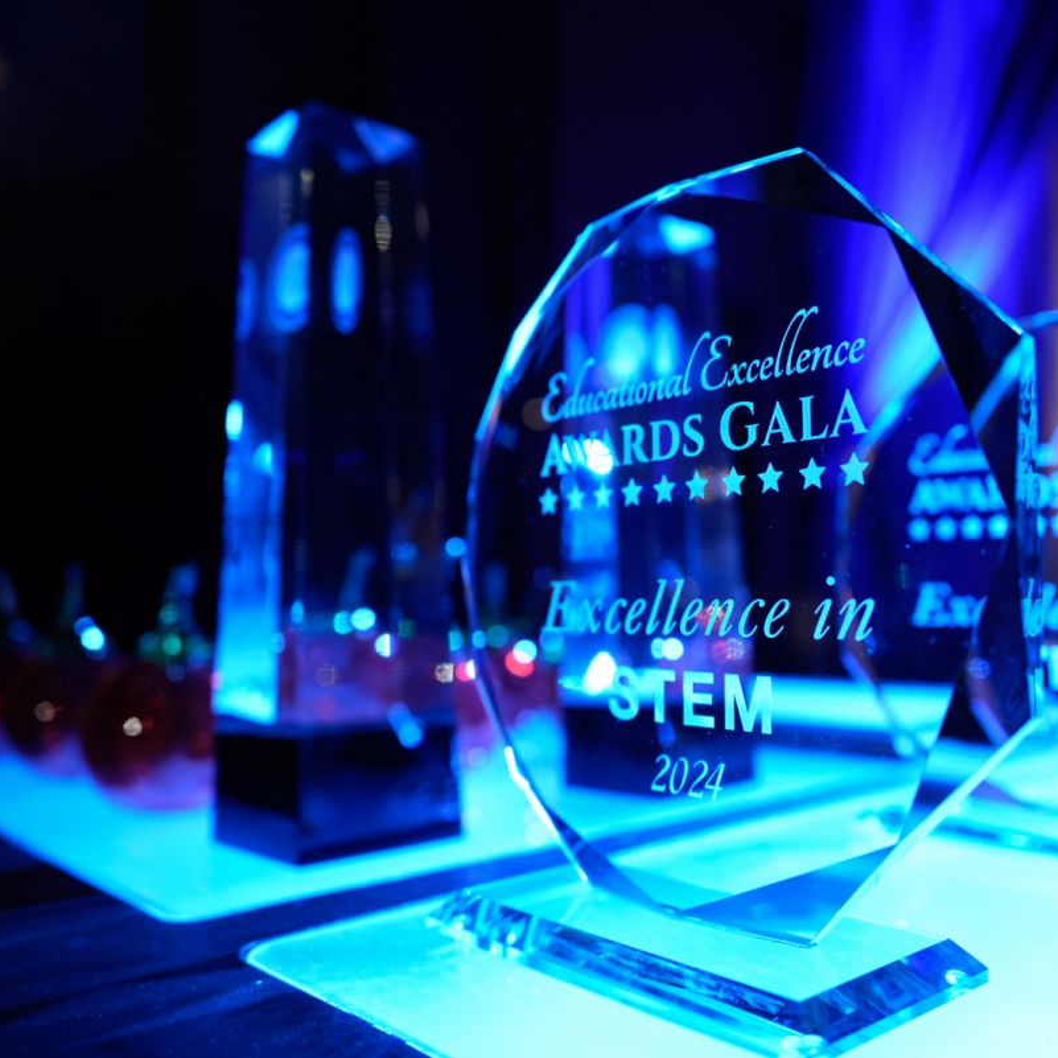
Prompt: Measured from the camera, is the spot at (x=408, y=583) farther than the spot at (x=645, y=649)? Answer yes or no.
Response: yes

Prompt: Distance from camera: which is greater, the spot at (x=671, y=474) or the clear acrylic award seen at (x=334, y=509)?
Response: the clear acrylic award seen at (x=334, y=509)

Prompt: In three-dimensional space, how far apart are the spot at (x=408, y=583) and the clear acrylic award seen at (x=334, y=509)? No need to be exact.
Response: 37 millimetres

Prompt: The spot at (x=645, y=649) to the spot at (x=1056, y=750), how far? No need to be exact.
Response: 218 millimetres

